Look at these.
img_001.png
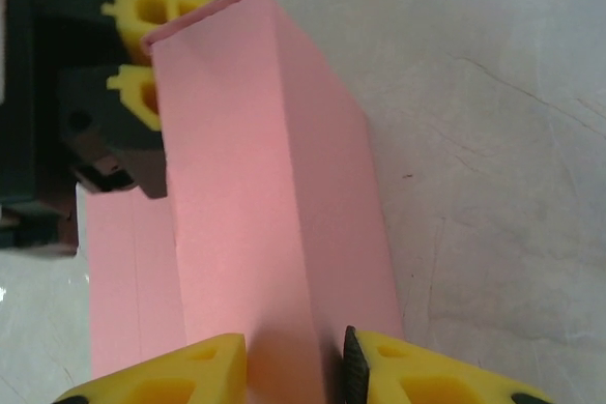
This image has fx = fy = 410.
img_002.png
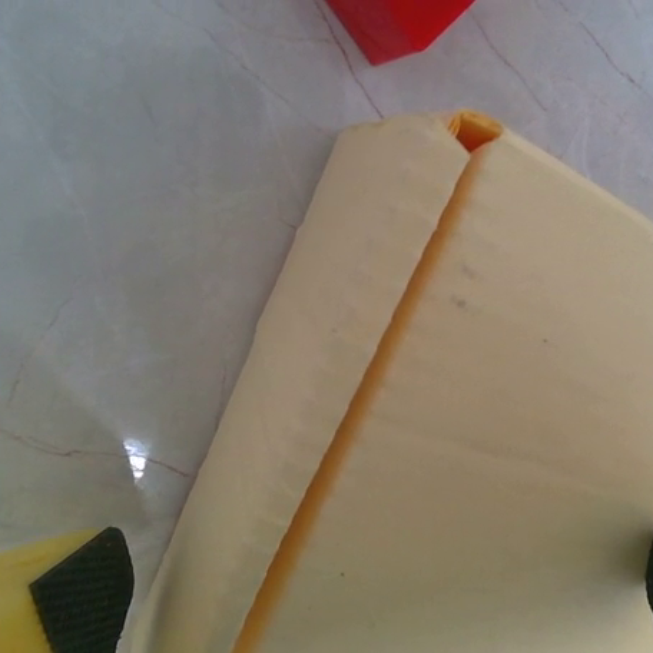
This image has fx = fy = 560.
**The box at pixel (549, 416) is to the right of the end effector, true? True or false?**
True.

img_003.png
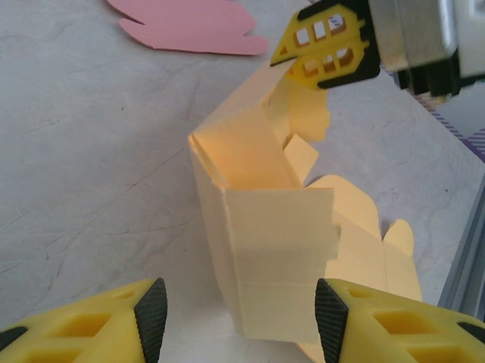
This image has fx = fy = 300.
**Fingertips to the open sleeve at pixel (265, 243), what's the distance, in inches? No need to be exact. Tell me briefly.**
My estimate: 1 inch.

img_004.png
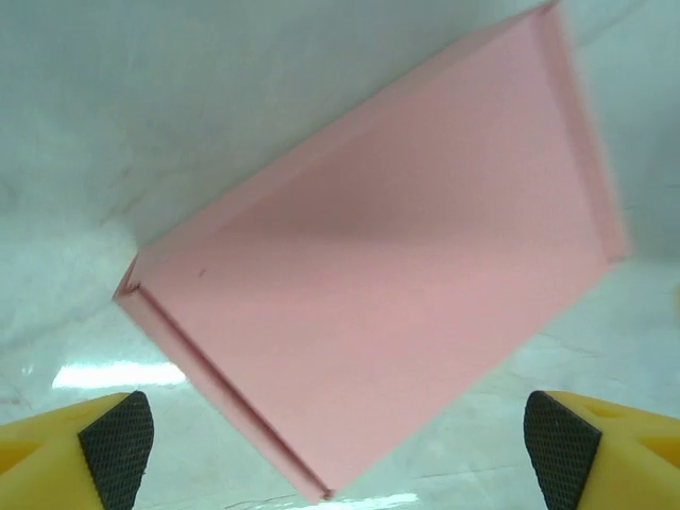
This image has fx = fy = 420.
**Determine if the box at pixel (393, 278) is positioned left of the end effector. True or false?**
False.

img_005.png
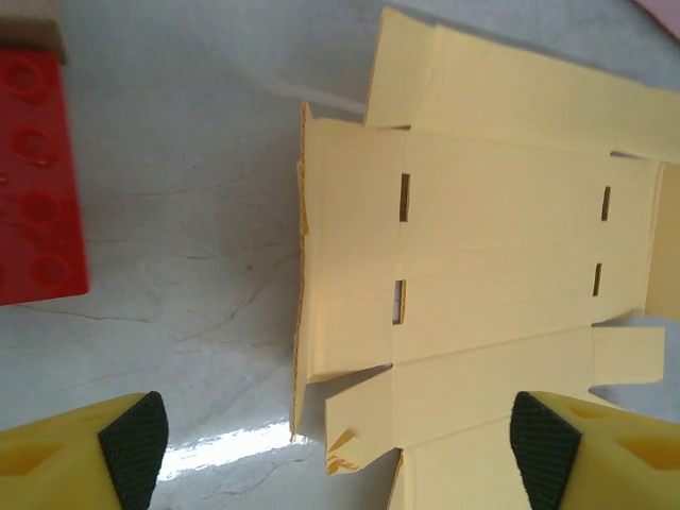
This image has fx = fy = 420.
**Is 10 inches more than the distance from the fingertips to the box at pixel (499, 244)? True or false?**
True.

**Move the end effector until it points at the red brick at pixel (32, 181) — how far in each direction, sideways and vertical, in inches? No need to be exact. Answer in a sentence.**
Slide 3 inches to the left and 2 inches up.

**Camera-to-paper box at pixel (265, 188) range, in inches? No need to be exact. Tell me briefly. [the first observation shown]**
4 inches, roughly.

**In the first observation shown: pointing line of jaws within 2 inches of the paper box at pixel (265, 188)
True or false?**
True.

